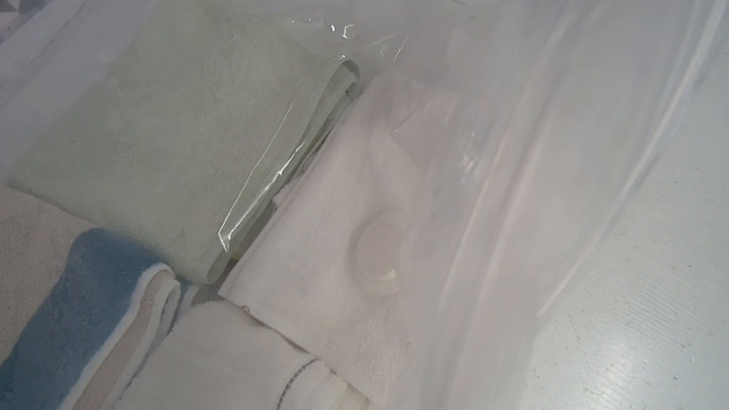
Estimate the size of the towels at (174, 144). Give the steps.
Physical size ≈ 21.7 cm
Edge pixels: (112, 230), (270, 13)
Apparent size = √((270 - 112)² + (230 - 13)²) = 268 px
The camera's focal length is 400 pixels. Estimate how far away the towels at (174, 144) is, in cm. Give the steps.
Distance from the camera = focal length · physical size / apparent size = 400 · 21.7 / 268 = 32.4 cm
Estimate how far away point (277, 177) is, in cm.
29.9
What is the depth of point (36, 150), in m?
0.310
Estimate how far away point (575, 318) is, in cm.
29.0
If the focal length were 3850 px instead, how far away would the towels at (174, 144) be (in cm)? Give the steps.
Distance from the camera = focal length · physical size / apparent size = 3850 · 21.7 / 268 = 311.7 cm
